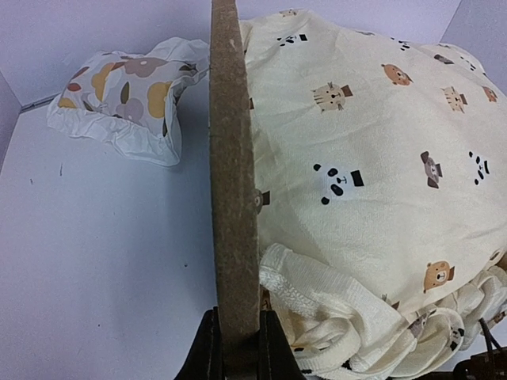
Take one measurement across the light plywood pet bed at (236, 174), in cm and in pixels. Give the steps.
Physical size ≈ 1.2 cm
Endpoints: (211, 176), (253, 174)
Apparent size = sqrt((253 - 211)^2 + (176 - 174)^2) = 42 px
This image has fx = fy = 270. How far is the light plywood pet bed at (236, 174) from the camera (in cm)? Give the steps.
Distance = focal length * physical size / apparent size = 270 * 1.2 / 42 = 7.7 cm
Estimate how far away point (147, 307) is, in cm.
28.0
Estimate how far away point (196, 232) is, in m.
0.33
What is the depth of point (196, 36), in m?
0.49
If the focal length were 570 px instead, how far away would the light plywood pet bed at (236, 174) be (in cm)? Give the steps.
Distance = focal length * physical size / apparent size = 570 * 1.2 / 42 = 16.3 cm
